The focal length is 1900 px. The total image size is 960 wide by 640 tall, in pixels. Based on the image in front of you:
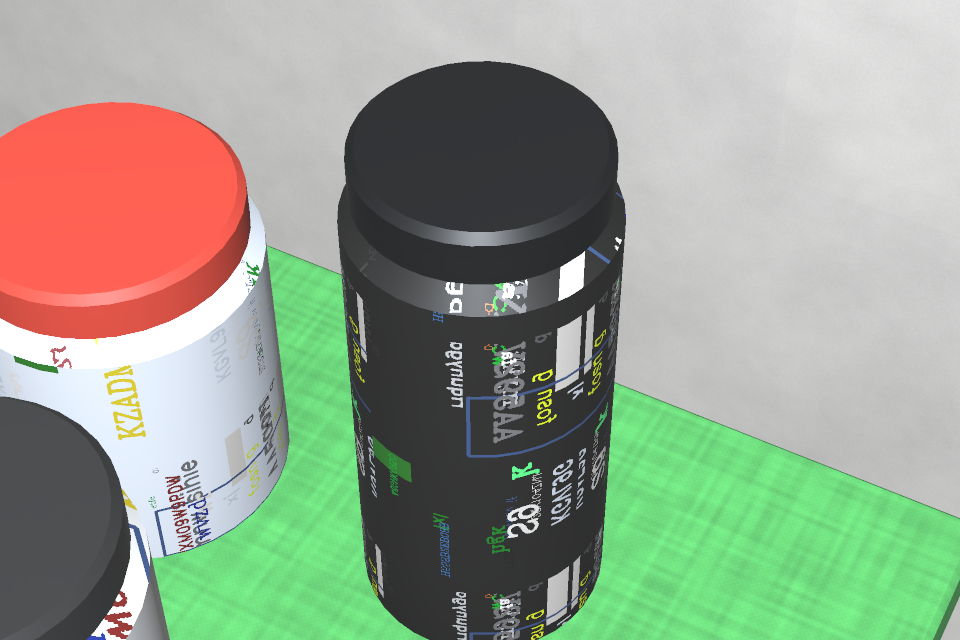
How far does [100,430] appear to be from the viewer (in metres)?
0.463

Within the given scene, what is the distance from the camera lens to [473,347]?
399mm

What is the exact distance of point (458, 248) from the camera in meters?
0.382

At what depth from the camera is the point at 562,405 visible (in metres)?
0.421

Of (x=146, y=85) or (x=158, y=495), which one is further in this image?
(x=146, y=85)

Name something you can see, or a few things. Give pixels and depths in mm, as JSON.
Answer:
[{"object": "jar", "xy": [482, 345], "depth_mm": 399}]

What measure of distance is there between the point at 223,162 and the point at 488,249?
109 millimetres

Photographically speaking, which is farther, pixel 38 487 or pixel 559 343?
pixel 559 343

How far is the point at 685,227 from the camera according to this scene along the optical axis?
2.531 feet

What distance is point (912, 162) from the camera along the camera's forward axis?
69.2 centimetres

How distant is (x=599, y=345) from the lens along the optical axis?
1.373 ft

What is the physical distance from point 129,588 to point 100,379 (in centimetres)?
8.8

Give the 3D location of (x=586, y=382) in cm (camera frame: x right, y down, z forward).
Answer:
(2.4, 1.4, 42.3)

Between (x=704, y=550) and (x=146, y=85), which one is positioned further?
(x=146, y=85)

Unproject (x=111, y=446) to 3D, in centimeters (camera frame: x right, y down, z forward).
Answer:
(-9.1, 3.1, 46.8)

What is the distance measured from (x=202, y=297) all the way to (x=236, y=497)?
0.240 feet

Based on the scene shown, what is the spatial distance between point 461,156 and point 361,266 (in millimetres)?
32

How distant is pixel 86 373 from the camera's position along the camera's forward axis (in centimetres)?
44.8
